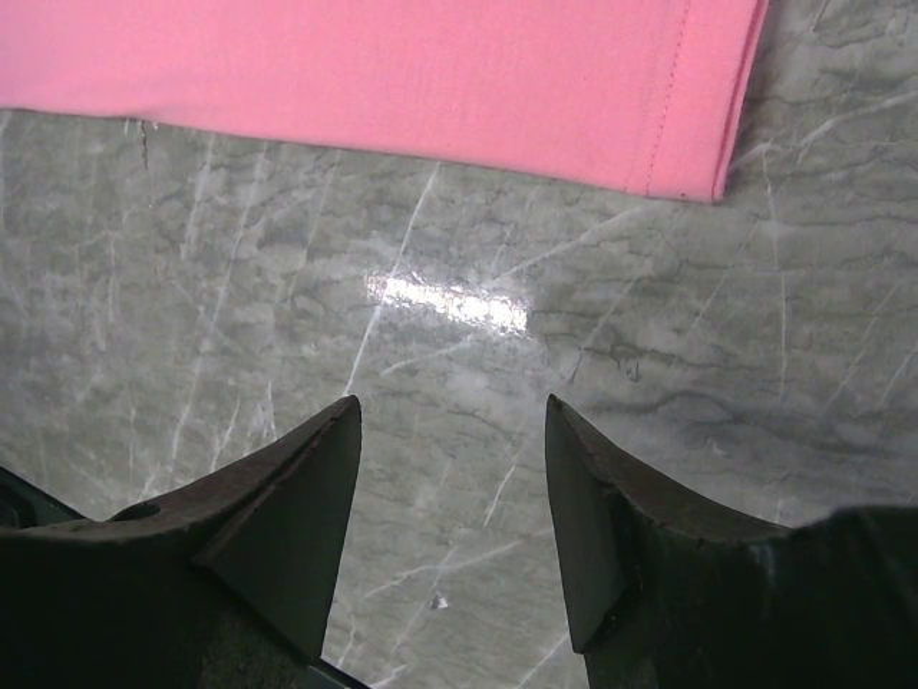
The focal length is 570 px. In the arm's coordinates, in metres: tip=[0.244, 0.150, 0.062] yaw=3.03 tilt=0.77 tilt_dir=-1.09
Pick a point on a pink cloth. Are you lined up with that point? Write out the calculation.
Pink cloth: pixel (617, 94)
Where the gripper would land if lowered vertically: (529, 361)
Gap right in the picture ≈ 0.027 m
Gap up in the picture ≈ 0.083 m
Picture right, in the arm's axes = (cos(yaw), sin(yaw)) = (cos(3.03), sin(3.03)) = (-0.994, 0.111)
Picture up, in the arm's axes = (-sin(yaw), cos(yaw)) = (-0.111, -0.994)
Move = gap right × picture right + gap up × picture up = 0.027 × (-0.994, 0.111) + 0.083 × (-0.111, -0.994) = (-0.036, -0.080) m
Target = tip + move = (0.244, 0.150) + (-0.036, -0.080) = (0.208, 0.070) m
Length of the move = √((-0.036)² + (-0.080)²) = 0.088 m
Lined up (within 0.02 m)? 0.088 ≥ 0.02, so no
